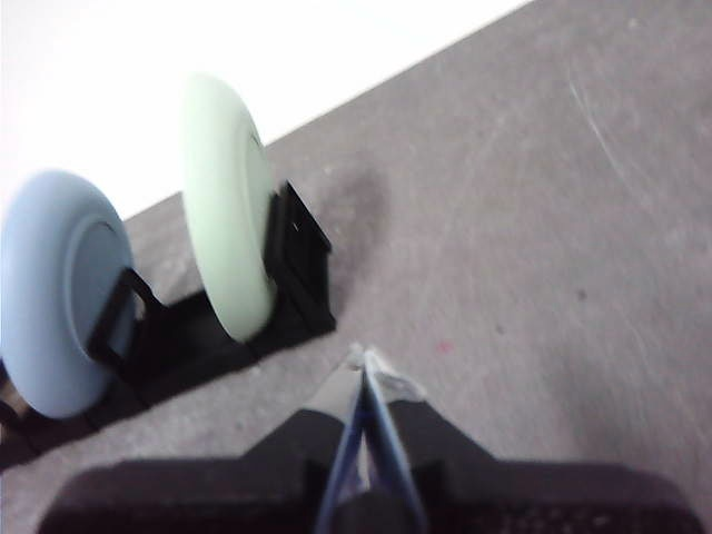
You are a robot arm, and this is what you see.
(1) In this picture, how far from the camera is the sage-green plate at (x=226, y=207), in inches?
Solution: 12.2 inches.
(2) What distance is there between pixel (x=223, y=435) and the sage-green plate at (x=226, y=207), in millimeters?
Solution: 170 millimeters.
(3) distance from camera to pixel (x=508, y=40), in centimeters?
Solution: 63.5 centimeters.
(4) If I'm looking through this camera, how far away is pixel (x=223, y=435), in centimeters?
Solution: 36.7 centimeters.
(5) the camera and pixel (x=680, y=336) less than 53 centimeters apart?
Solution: Yes.
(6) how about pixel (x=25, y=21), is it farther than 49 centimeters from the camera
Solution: Yes.
